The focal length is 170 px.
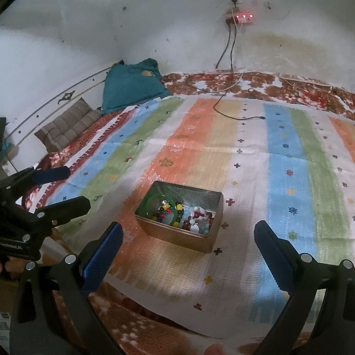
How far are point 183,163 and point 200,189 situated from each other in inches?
6.49

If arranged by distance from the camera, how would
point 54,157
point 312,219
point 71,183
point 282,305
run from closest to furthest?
point 282,305
point 312,219
point 71,183
point 54,157

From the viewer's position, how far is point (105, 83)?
0.990 metres

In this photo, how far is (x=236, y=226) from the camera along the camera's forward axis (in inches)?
11.66

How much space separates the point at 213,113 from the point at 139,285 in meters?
0.625

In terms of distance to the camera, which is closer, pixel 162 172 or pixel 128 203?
pixel 128 203

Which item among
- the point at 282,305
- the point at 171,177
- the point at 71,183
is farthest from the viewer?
the point at 71,183

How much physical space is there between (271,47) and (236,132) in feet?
2.440

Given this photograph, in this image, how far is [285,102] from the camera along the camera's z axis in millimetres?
632

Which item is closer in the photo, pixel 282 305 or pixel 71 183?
pixel 282 305

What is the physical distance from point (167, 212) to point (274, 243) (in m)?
0.291

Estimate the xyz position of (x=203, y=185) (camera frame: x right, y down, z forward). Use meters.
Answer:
(0.062, 0.018, 0.388)

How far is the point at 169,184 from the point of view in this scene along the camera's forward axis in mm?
329

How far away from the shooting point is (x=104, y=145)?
618 mm

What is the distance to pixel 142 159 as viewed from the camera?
497 mm

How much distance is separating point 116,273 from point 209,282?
167 millimetres

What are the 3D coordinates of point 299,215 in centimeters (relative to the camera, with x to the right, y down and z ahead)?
(25.0, 7.9, 27.3)

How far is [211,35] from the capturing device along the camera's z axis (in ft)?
2.493

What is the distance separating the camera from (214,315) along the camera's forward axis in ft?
0.591

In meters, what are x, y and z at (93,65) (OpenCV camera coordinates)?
(-0.631, -0.810, 0.908)

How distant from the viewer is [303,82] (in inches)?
26.14

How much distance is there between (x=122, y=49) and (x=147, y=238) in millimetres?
1433
